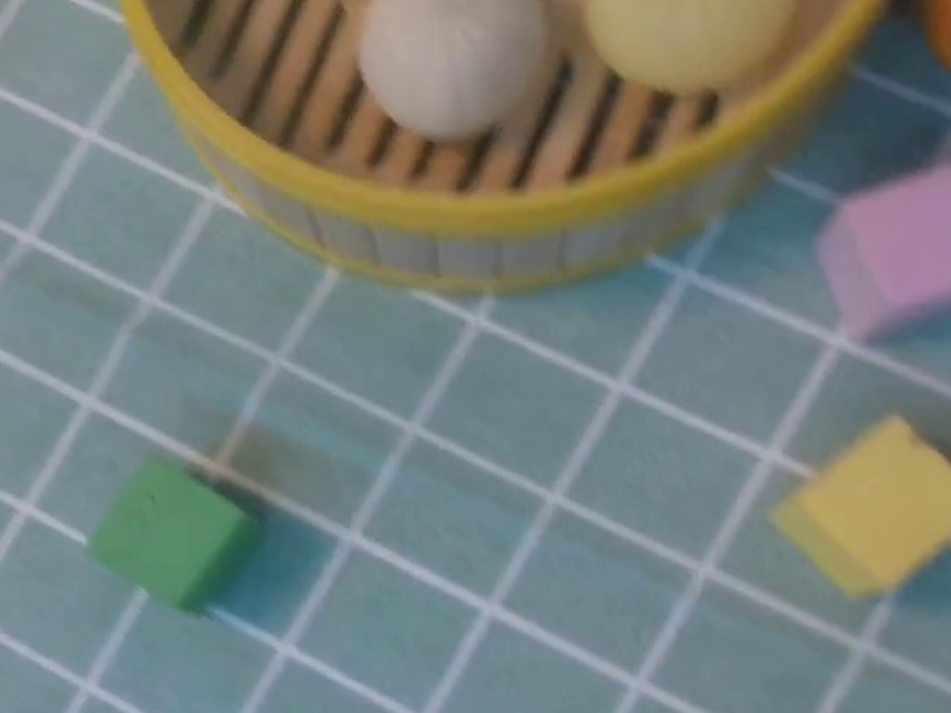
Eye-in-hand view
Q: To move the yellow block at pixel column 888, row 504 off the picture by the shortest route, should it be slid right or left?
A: right
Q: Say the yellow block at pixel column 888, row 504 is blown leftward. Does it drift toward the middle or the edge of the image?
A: the middle
